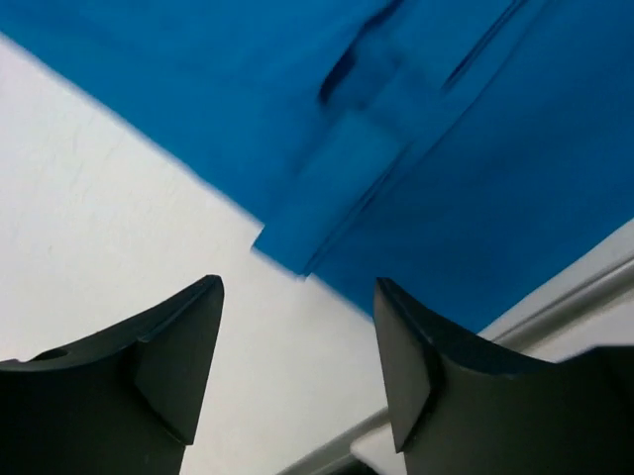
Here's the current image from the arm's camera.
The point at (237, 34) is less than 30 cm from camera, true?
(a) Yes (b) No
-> (a) Yes
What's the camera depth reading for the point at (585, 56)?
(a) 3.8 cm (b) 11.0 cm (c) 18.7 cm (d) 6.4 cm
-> (c) 18.7 cm
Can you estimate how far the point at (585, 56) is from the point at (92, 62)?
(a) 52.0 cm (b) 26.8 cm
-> (b) 26.8 cm
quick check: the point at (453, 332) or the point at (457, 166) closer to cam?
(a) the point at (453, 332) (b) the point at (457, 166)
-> (a) the point at (453, 332)
